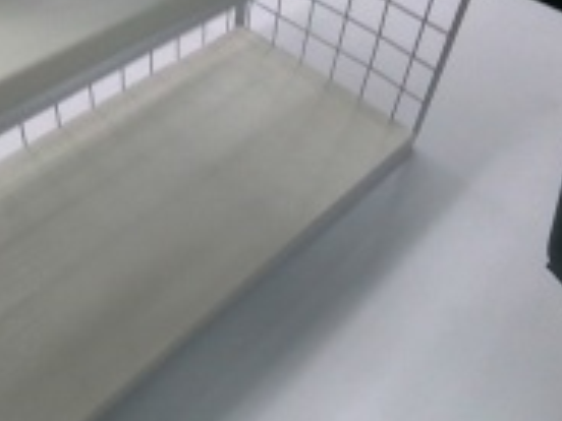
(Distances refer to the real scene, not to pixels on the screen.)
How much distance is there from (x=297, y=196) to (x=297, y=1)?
21.7 centimetres

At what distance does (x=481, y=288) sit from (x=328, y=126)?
0.130 m

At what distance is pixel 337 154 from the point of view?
0.406 m

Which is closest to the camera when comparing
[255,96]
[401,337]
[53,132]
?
[401,337]

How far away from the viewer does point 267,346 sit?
0.336 metres

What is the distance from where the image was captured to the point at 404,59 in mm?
497

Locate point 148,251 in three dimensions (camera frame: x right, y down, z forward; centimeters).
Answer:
(-6.9, 2.1, 34.2)

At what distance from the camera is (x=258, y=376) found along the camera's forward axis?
326mm

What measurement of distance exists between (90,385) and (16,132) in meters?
0.173

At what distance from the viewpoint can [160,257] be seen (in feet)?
1.118

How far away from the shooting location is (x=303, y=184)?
1.269ft

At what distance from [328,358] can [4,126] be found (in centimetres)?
22.5

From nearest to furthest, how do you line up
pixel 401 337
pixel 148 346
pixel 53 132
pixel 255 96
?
pixel 148 346
pixel 401 337
pixel 53 132
pixel 255 96

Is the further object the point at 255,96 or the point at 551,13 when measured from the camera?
the point at 551,13

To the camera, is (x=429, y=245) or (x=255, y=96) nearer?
(x=429, y=245)

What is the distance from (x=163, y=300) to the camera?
32.6cm

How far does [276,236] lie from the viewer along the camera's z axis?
0.361 m

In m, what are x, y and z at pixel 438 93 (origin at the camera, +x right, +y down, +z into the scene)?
(0.109, -0.083, 0.477)

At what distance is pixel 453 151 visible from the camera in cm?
44.2

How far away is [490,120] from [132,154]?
24.5cm

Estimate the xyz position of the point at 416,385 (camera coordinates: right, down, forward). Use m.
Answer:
(0.064, 0.083, 0.336)

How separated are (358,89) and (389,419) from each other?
23.2 cm

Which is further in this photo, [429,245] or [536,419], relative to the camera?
[429,245]
